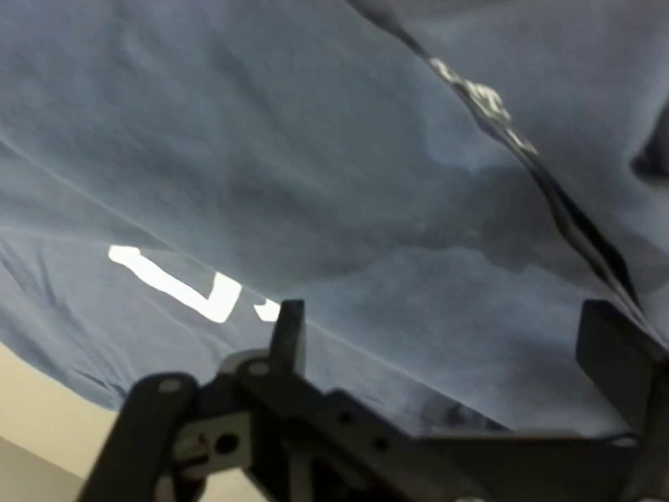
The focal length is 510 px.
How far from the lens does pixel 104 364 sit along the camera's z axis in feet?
1.35

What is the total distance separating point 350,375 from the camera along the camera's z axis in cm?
30.8

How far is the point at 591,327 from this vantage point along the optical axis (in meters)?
0.15

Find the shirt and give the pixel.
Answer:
[325,173]

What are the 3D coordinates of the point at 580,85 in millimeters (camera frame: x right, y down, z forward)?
(72, -49, 150)

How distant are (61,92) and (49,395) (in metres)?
0.38

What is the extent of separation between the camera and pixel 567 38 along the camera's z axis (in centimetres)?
14.7

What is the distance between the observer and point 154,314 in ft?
1.13

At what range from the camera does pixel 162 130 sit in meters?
0.21

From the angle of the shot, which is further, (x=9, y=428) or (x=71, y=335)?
(x=9, y=428)

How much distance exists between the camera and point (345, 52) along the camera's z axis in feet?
0.59

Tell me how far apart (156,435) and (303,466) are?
28mm

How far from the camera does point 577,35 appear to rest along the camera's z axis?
14.6 centimetres

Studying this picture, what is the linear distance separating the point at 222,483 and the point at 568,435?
0.49m

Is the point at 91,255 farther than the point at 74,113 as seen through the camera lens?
Yes

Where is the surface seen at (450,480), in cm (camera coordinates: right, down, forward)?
(1.7, 3.4, 7.4)

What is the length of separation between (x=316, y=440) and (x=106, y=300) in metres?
0.30

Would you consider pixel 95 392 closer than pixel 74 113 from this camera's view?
No
